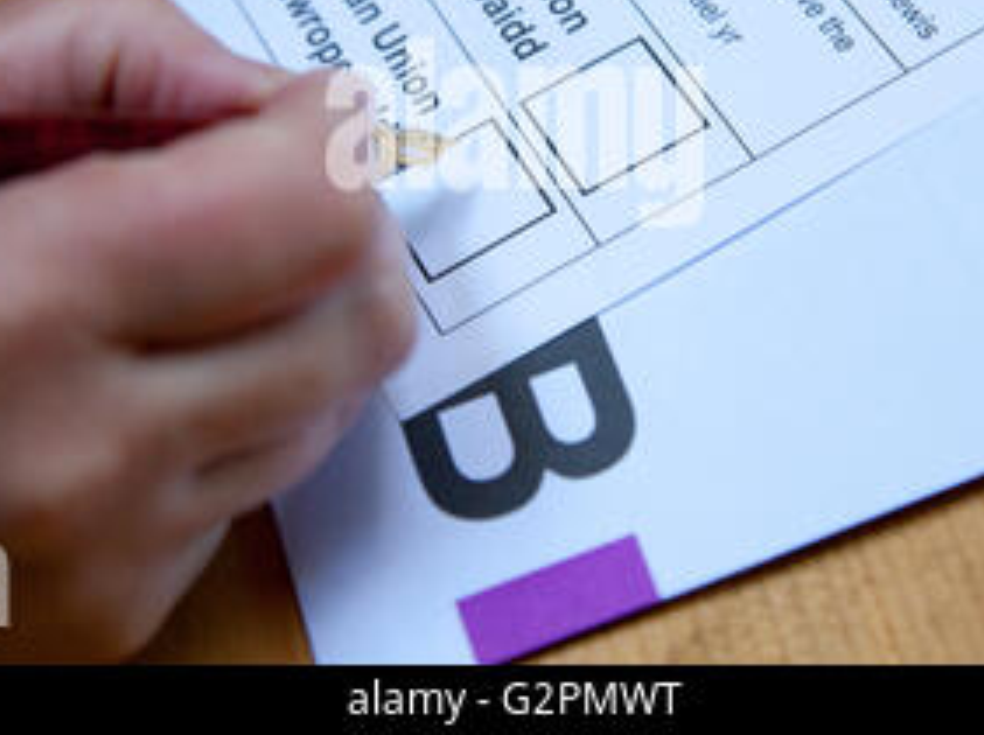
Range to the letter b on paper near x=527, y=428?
22.3cm

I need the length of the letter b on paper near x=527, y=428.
3.0cm

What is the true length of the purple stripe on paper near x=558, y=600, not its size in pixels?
2.5cm

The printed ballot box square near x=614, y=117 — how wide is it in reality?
2.1cm

